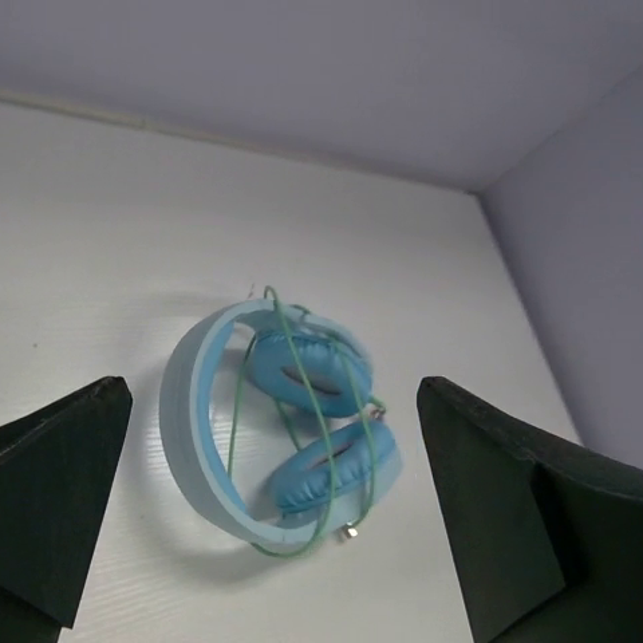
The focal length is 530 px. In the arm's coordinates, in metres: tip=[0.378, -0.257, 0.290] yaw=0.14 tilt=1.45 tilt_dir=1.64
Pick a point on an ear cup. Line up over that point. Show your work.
Ear cup: at (302, 481)
Where the gripper would land: (85, 534)
Error right in the picture ≈ 0.135 m
Error up in the picture ≈ 0.039 m
Picture right, in the arm's axes = (cos(yaw), sin(yaw)) = (cos(0.14), sin(0.14)) = (0.990, 0.140)
Picture up, in the arm's axes = (-sin(yaw), cos(yaw)) = (-0.140, 0.990)
Move = error right · picture right + error up · picture up = 0.135 · (0.990, 0.140) + 0.039 · (-0.140, 0.990) = (0.128, 0.058) m
Goal = tip + move = (0.378, -0.257) + (0.128, 0.058) = (0.506, -0.199) m
Distance to move = √(0.128² + 0.058²) = 0.141 m
Lined up before the move (within 0.02 m)? 0.141 ≥ 0.02, so no
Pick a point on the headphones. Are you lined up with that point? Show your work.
Headphones: at (304, 358)
Where the gripper would land: (85, 534)
Error right in the picture ≈ 0.131 m
Error up in the picture ≈ 0.133 m
Picture right, in the arm's axes = (cos(yaw), sin(yaw)) = (cos(0.14), sin(0.14)) = (0.990, 0.140)
Picture up, in the arm's axes = (-sin(yaw), cos(yaw)) = (-0.140, 0.990)
Move = error right · picture right + error up · picture up = 0.131 · (0.990, 0.140) + 0.133 · (-0.140, 0.990) = (0.111, 0.150) m
Goal = tip + move = (0.378, -0.257) + (0.111, 0.150) = (0.489, -0.107) m
Distance to move = √(0.111² + 0.150²) = 0.187 m
Lined up (within 0.02 m)? 0.187 ≥ 0.02, so no
